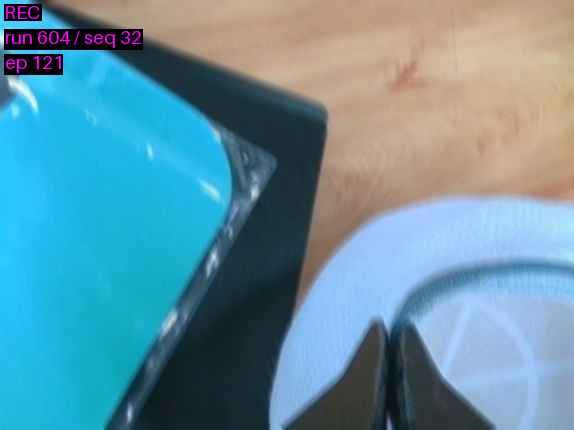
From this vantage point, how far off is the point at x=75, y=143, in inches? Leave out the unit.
10.2

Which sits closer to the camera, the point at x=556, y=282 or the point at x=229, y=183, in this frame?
point at x=556, y=282

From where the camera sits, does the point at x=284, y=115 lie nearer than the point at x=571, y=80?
Yes.

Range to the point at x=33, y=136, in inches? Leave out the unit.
10.1

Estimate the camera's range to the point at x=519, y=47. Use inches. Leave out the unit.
13.9

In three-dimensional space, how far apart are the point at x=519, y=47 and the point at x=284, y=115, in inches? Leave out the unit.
6.0

